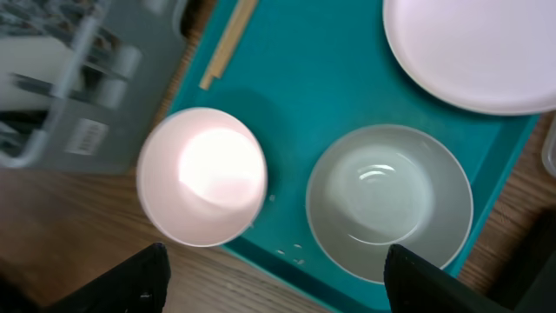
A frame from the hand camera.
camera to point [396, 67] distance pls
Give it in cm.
Roughly 26.2 cm
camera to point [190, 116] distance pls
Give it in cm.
Roughly 25.2 cm
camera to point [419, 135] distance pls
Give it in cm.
Roughly 21.9 cm
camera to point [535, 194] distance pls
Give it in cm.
Roughly 23.6 cm
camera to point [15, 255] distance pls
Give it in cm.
Roughly 34.5 cm
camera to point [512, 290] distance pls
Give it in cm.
Roughly 21.6 cm
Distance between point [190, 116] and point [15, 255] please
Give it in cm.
Roughly 30.7 cm
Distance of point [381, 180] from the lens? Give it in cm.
Roughly 25.6 cm
